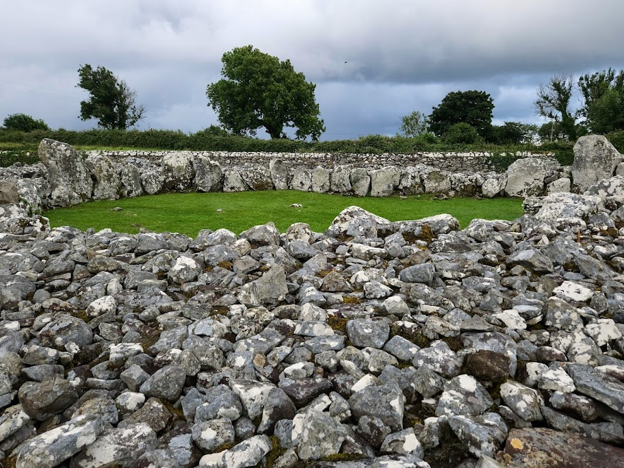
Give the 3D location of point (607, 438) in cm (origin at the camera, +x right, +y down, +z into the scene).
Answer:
(196, 136, 283)

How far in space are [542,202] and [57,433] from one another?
998 cm

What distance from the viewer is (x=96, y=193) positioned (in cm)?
1448

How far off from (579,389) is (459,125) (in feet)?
138

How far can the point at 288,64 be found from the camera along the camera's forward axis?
47.6m

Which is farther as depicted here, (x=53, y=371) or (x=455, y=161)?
(x=455, y=161)

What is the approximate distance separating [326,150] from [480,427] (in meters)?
22.4

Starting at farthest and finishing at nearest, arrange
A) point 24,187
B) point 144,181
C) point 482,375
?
1. point 144,181
2. point 24,187
3. point 482,375

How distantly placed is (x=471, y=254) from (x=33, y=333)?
16.3ft

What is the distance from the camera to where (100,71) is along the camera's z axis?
4829cm

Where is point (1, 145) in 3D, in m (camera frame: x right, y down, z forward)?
(-19.69, -5.62, 27.29)

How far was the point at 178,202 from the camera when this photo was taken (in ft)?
45.8

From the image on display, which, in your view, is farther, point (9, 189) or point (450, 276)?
point (9, 189)

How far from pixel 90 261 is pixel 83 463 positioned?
304 cm

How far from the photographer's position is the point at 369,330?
3814 mm

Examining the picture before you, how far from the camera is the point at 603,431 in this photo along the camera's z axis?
9.37 ft

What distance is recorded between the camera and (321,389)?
3.21 m

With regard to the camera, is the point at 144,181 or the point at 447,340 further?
the point at 144,181

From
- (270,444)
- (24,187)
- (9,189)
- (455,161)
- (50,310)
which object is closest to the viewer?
(270,444)

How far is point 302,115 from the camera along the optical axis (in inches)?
1863

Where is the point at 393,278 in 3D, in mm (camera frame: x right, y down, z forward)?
(949, 511, 4957)

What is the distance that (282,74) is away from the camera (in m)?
45.2

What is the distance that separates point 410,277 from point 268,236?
2.10 meters
